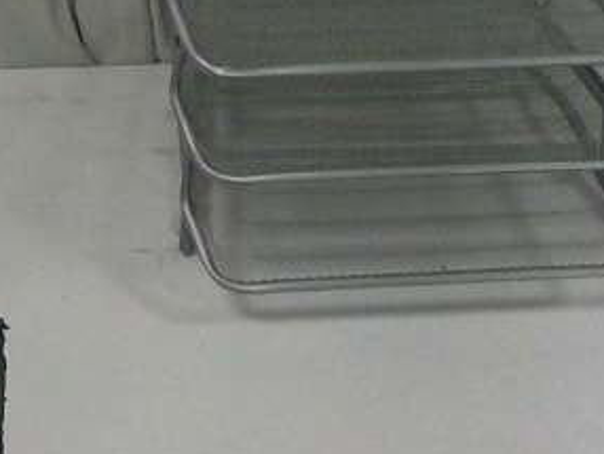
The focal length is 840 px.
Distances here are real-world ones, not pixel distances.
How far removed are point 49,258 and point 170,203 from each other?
8.8 centimetres

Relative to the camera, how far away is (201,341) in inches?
18.33

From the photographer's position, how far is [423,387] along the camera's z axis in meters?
0.45

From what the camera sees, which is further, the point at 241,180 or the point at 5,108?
the point at 5,108

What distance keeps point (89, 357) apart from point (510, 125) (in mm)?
356

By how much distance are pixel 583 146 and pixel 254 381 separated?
315mm

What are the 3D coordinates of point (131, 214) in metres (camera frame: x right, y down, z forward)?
(-0.113, -0.009, 0.557)

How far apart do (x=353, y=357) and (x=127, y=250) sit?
0.530ft

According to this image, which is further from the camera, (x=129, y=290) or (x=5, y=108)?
(x=5, y=108)

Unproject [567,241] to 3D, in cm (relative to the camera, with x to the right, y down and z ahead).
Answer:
(16.3, 0.8, 53.5)

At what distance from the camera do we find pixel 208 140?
0.62 meters

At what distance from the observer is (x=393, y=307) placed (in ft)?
1.60

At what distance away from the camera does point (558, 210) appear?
562 mm

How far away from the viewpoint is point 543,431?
1.392 ft

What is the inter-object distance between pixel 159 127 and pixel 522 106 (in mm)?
282

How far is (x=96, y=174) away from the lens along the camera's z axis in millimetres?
593

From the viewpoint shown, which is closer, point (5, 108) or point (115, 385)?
point (115, 385)

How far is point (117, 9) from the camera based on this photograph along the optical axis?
67.5 centimetres

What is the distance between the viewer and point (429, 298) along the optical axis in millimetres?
493

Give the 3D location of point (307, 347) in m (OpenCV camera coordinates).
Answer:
(0.002, 0.064, 0.463)

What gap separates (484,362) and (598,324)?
73 millimetres
